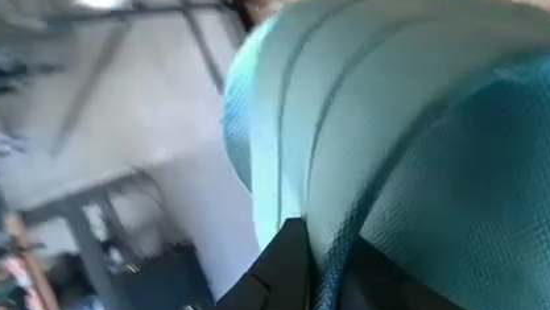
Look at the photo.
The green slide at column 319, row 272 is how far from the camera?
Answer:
Approximately 0.09 metres.
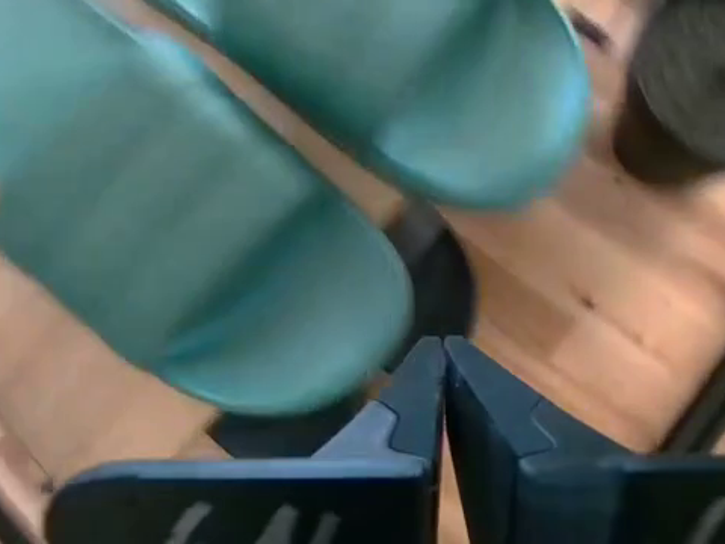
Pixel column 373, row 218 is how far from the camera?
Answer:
Approximately 0.36 metres.
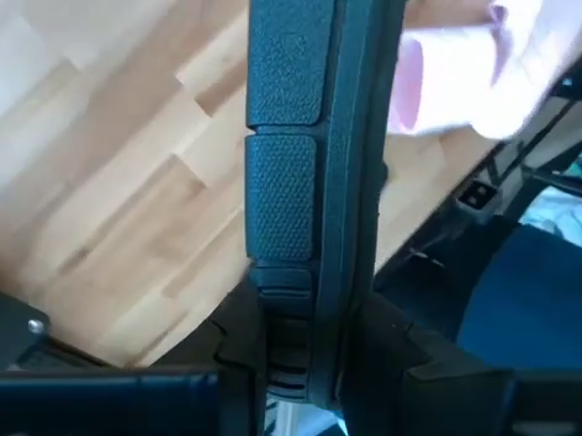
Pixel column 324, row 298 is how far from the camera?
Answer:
Approximately 0.08 metres.
